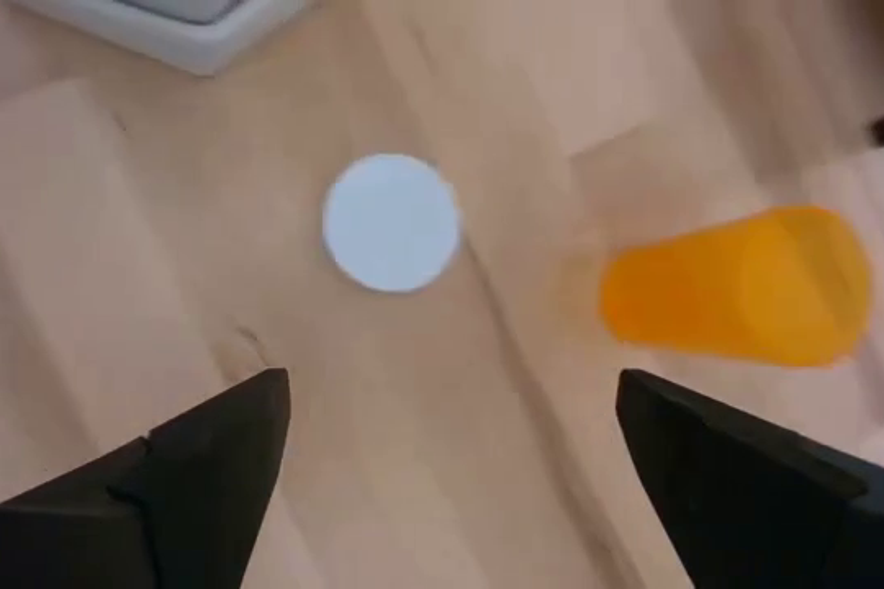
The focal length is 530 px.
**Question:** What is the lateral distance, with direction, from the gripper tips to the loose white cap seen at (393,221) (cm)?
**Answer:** Left: 1.6 cm

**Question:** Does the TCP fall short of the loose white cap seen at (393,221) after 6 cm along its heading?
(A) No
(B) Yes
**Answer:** B

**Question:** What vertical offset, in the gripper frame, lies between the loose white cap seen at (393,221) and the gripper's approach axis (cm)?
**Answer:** Up: 1.7 cm

